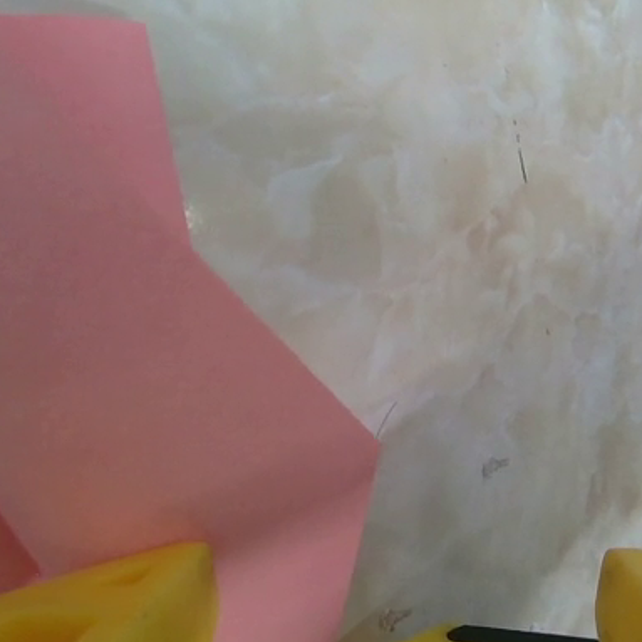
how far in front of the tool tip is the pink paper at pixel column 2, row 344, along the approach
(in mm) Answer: Something like 8 mm.
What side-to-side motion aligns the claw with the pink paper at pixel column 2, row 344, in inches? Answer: Looks like 2.1 in left.
